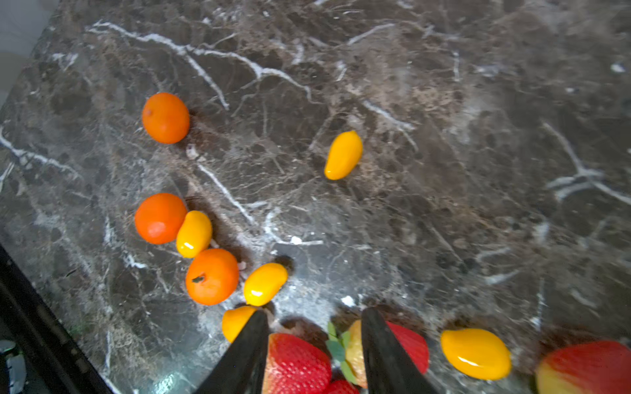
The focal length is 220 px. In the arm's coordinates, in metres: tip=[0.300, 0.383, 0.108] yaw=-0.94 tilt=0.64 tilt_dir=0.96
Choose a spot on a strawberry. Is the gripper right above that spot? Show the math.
Strawberry: at (299, 364)
Spot straight below the gripper: (339, 274)
Gap right in the picture ≈ -0.028 m
Gap up in the picture ≈ -0.055 m
Picture right, in the arm's axes = (cos(yaw), sin(yaw)) = (cos(-0.94), sin(-0.94)) = (0.590, -0.808)
Picture up, in the arm's axes = (-sin(yaw), cos(yaw)) = (0.808, 0.590)
Move = gap right · picture right + gap up · picture up = -0.028 · (0.590, -0.808) + (-0.055) · (0.808, 0.590) = (-0.061, -0.010) m
Target = tip + move = (0.300, 0.383) + (-0.061, -0.010) = (0.239, 0.373) m
Distance to move = √((-0.061)² + (-0.010)²) = 0.062 m
Lined up (within 0.02 m)? 0.062 ≥ 0.02, so no
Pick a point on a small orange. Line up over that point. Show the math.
Small orange: at (165, 111)
Spot straight below the gripper: (339, 274)
Gap right in the picture ≈ -0.154 m
Gap up in the picture ≈ 0.137 m
Picture right, in the arm's axes = (cos(yaw), sin(yaw)) = (cos(-0.94), sin(-0.94)) = (0.590, -0.808)
Picture up, in the arm's axes = (-sin(yaw), cos(yaw)) = (0.808, 0.590)
Move = gap right · picture right + gap up · picture up = -0.154 · (0.590, -0.808) + 0.137 · (0.808, 0.590) = (0.020, 0.205) m
Target = tip + move = (0.300, 0.383) + (0.020, 0.205) = (0.320, 0.588) m
Distance to move = √(0.020² + 0.205²) = 0.206 m
Already lined up (within 0.02 m)? 0.206 ≥ 0.02, so no
